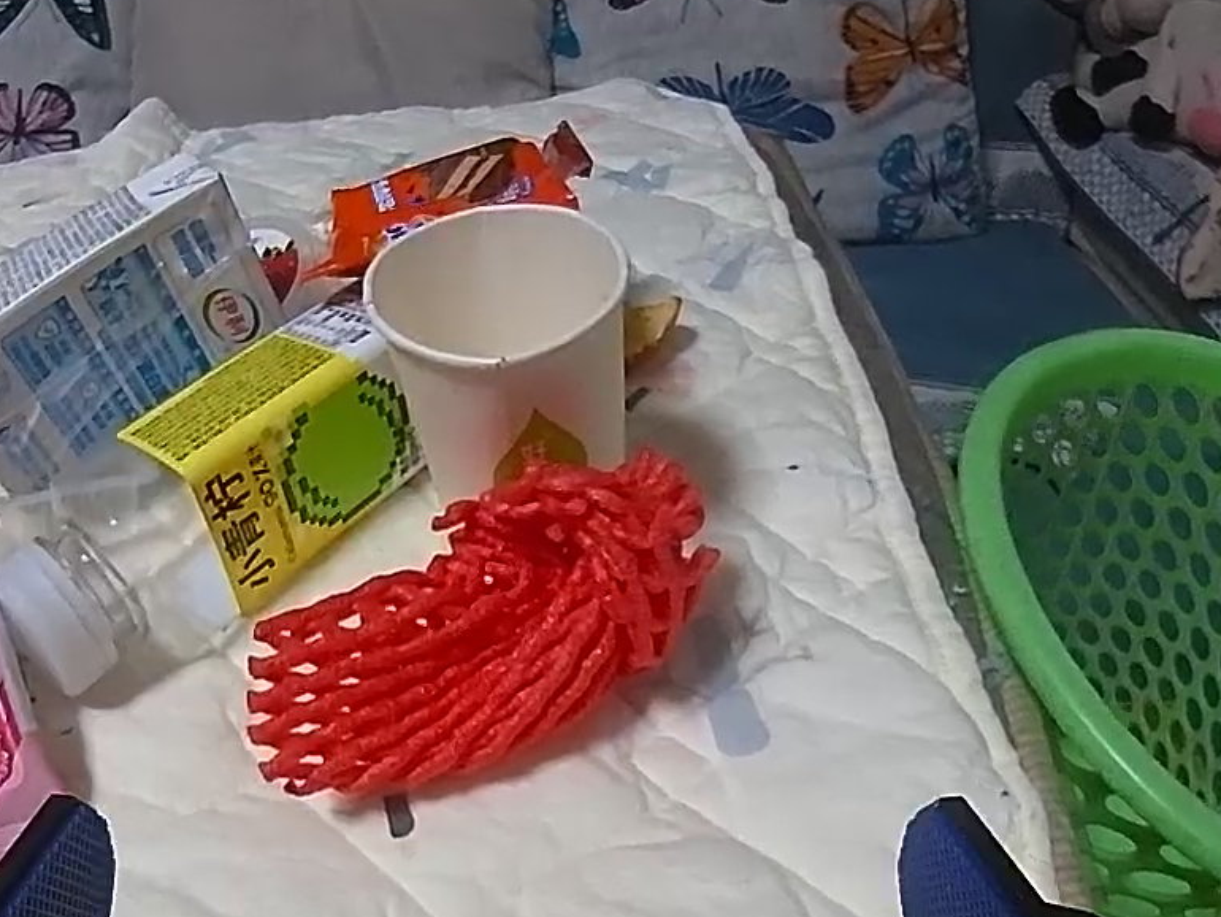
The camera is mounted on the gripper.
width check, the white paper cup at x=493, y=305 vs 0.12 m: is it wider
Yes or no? no
